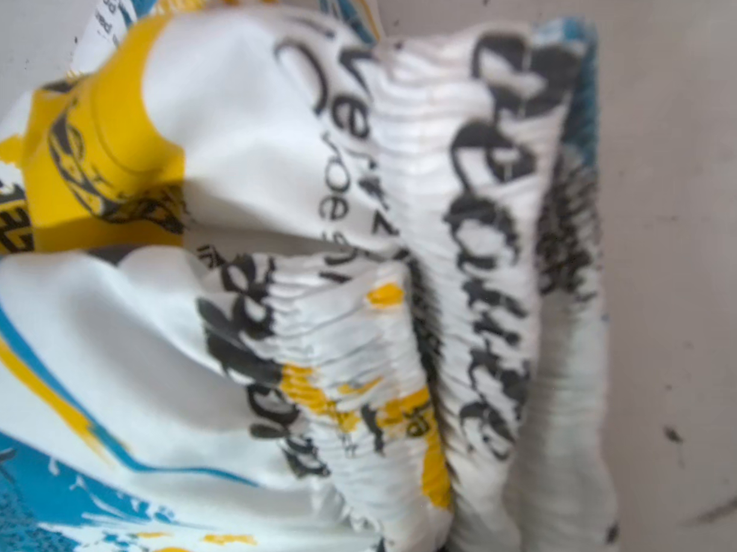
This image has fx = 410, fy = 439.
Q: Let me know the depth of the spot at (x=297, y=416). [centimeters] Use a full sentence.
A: The camera is separated from the spot at (x=297, y=416) by 7.5 cm.
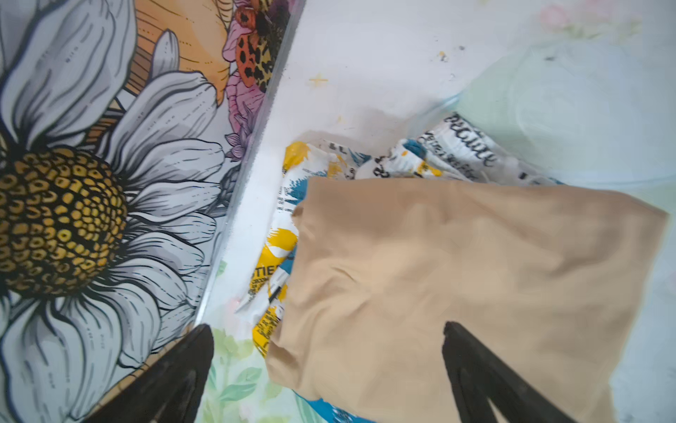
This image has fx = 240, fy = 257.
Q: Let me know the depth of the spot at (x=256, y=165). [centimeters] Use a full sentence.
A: The camera is separated from the spot at (x=256, y=165) by 28.3 cm.
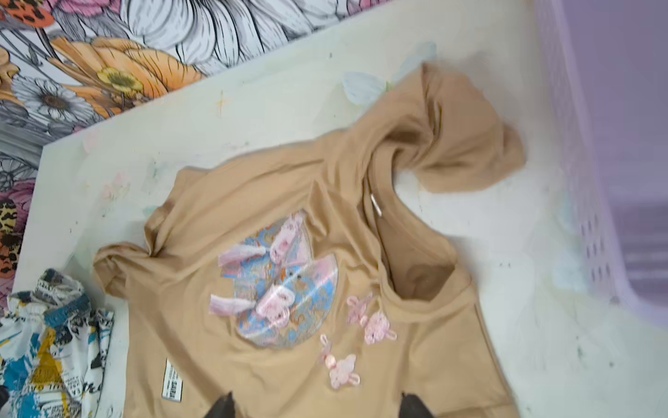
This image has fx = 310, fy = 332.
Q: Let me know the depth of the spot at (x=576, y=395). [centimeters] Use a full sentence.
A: The camera is separated from the spot at (x=576, y=395) by 22.3 cm.
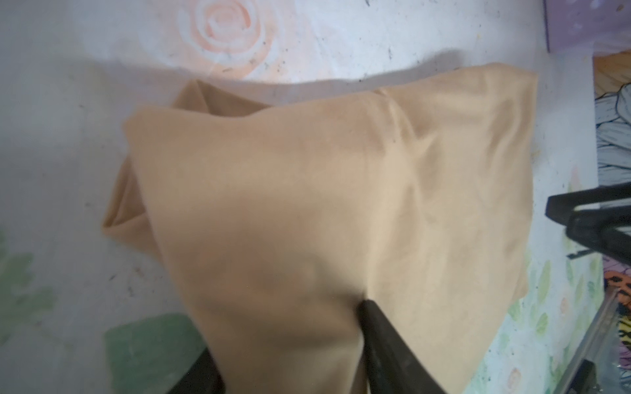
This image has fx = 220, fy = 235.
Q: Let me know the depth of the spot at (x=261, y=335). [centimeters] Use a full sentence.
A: The camera is separated from the spot at (x=261, y=335) by 7.5 cm.
